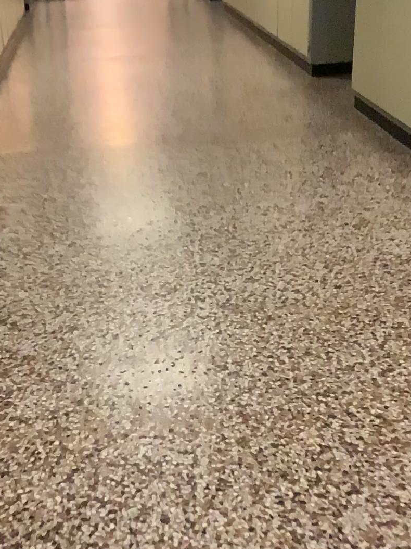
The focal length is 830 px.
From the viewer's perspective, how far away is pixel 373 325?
2.87m

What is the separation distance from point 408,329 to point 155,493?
1162 millimetres

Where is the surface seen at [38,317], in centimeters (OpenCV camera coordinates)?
(-61, 16, 299)

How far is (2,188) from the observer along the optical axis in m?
4.39

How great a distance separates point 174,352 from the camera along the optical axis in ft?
9.00

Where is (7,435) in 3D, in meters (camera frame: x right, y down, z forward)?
(-0.56, 0.46, 2.34)

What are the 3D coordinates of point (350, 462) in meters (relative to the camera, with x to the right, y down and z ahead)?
(0.38, 0.49, 2.20)

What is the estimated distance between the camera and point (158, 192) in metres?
4.27

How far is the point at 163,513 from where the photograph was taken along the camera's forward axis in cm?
202

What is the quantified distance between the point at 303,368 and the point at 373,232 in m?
1.23

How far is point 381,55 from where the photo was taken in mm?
4984

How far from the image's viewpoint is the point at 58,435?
7.66 feet

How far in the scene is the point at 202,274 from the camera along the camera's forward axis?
10.9ft

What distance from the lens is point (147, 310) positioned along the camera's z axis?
3033mm
